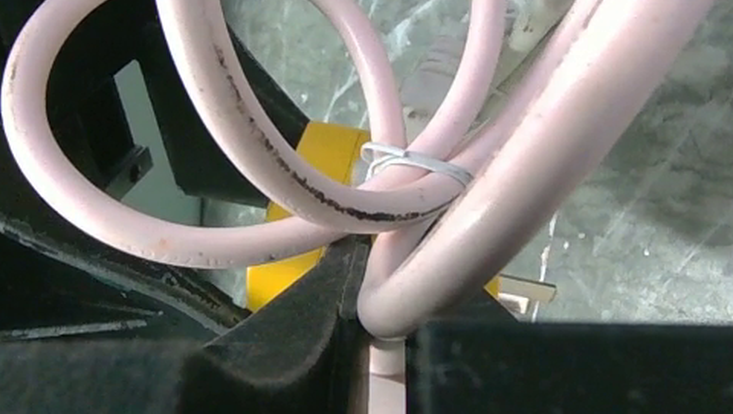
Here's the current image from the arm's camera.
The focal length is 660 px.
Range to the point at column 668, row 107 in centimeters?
22.9
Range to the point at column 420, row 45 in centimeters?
32.5
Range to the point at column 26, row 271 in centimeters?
16.8
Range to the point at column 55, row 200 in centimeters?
11.6
